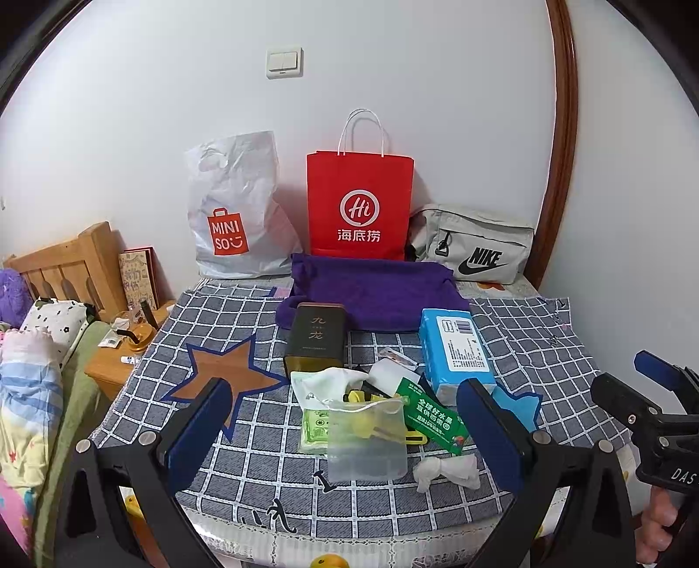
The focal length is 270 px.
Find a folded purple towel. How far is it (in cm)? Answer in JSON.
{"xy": [375, 293], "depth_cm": 56.5}
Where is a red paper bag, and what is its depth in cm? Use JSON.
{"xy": [359, 204], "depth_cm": 55.6}
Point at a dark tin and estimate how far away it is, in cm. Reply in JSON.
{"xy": [316, 337], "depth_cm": 36.8}
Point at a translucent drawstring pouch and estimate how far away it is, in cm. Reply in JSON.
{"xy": [366, 441], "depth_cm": 25.8}
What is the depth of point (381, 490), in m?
0.251
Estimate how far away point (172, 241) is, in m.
0.709
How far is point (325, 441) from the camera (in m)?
0.266
